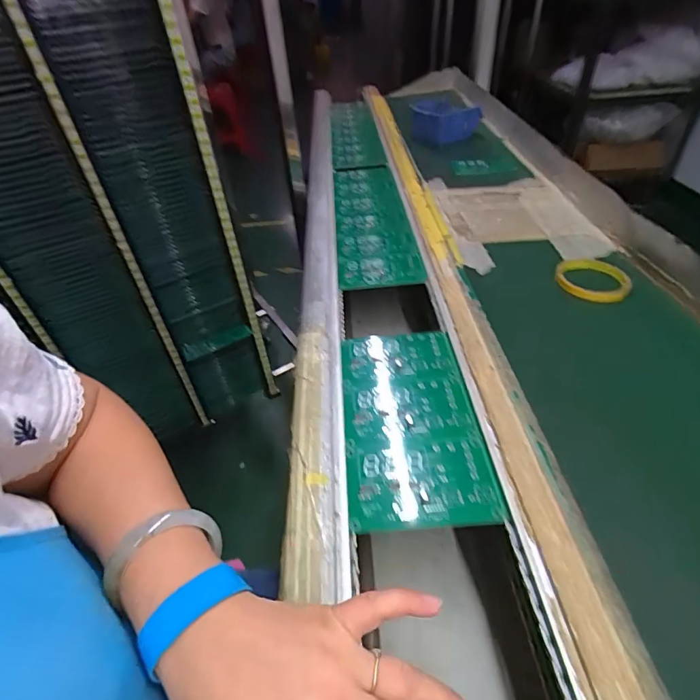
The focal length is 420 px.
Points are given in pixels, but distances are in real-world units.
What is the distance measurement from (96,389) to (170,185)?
57.5cm

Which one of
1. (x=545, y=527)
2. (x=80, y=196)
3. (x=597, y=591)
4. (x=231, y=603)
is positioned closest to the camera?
(x=231, y=603)

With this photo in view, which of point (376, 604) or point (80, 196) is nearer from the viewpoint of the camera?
point (376, 604)

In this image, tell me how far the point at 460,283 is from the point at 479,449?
0.834 feet

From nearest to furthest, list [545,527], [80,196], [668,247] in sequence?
[545,527]
[668,247]
[80,196]

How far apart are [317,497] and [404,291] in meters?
0.456

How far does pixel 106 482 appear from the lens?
0.305 meters

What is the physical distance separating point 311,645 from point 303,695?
0.071 feet

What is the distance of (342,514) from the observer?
32.9 centimetres

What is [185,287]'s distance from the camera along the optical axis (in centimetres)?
89.4

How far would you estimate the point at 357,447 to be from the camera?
37.7 cm

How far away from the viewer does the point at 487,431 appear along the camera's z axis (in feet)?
1.243

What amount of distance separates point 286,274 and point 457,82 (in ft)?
4.266

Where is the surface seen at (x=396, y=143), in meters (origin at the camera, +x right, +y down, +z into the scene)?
(0.143, -0.635, 1.292)

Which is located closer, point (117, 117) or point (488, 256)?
point (488, 256)

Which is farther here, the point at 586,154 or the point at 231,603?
the point at 586,154

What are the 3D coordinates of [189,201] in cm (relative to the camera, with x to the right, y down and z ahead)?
(-31.1, -28.7, 81.2)

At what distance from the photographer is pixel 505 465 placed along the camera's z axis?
0.348 meters

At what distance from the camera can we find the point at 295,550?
305 mm

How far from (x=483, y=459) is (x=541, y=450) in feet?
0.161

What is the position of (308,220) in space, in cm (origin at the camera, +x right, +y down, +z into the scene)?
(-7.6, -23.9, 77.5)

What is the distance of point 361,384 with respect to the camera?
0.437 metres

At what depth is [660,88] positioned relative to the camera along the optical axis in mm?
1858
